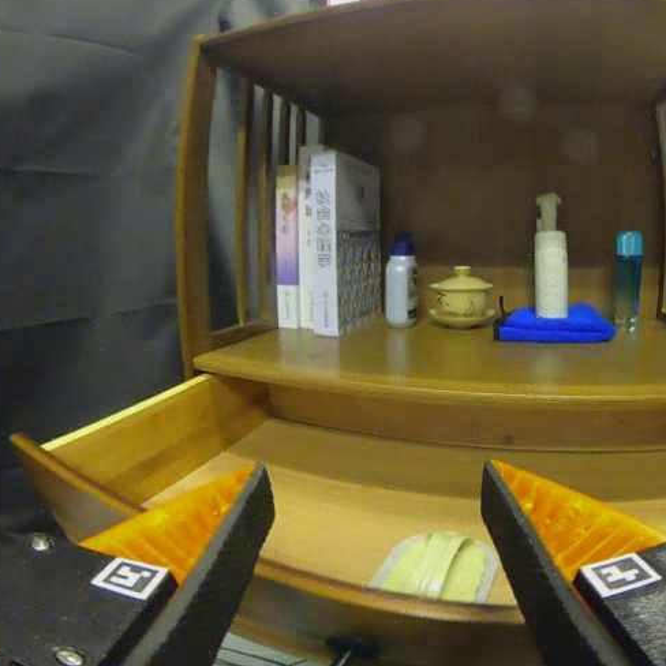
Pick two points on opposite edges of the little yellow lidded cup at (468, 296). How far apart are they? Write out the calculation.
Real span ~ 8.6 cm
Opposite edges: (426, 296), (493, 296)
Span in the image = 493 - 426 = 67 px
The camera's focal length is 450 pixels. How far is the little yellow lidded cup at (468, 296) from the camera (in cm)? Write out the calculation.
Distance = focal length * real span / span in the image = 450 * 8.6 / 67 = 57.8 cm
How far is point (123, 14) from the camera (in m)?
0.78
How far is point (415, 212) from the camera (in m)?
0.69
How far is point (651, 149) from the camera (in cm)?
56.1
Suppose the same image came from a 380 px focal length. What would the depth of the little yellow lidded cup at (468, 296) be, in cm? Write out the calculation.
Distance = focal length * real span / span in the image = 380 * 8.6 / 67 = 48.8 cm
